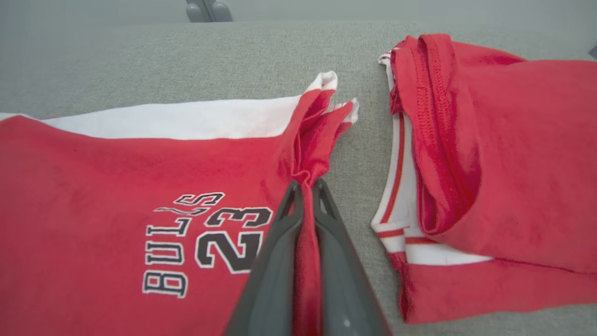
**Question:** Is point column 382, row 164 less than 11 centimetres from the camera? Return a boolean.
**Answer:** false

**Question:** Which of point column 428, row 43 and point column 493, row 263 is the camera farther from?
**Answer:** In this photo, of point column 428, row 43 and point column 493, row 263, the more distant one is point column 428, row 43.

**Question:** How far away from the viewer does point column 117, row 221 sit?
**Answer:** In this image, the depth of point column 117, row 221 is roughly 12 centimetres.

**Question:** What's the depth of point column 396, row 56 in this frame?
**Answer:** The estimated depth of point column 396, row 56 from the camera is 15 centimetres.

**Question:** So how far is point column 382, row 164 from point column 396, row 56?
**Answer:** In the real scene, point column 382, row 164 and point column 396, row 56 are separated by 7 centimetres, point to point.

**Question:** What distance is point column 461, row 98 from the camera at?
**Answer:** Relative to the camera, point column 461, row 98 sits at a depth of 12 centimetres.

**Question:** Is point column 167, row 169 in excess of 24 centimetres from the lens? Return a boolean.
**Answer:** false

**Question:** Now find how far point column 461, row 98 is from point column 167, row 169.
**Answer:** The estimated distance from point column 461, row 98 to point column 167, row 169 is 17 centimetres.

